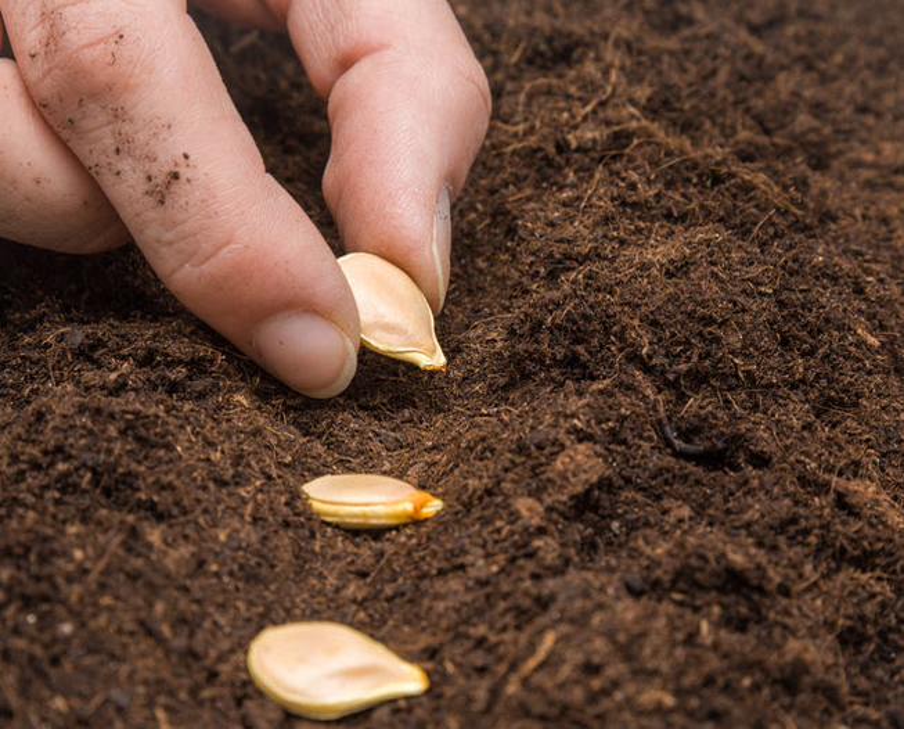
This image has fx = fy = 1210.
length estimate for the cream-colored seed @ (328, 670) (millimetres) = 19
required jaw opening for the cream-colored seed @ (328, 670) (millimetres) = 10
camera range to the cream-colored seed @ (328, 670) (millimetres) = 127
